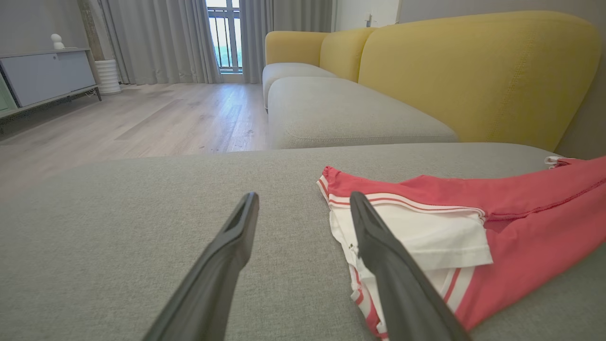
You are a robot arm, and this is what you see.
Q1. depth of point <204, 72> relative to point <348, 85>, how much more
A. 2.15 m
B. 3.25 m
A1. A

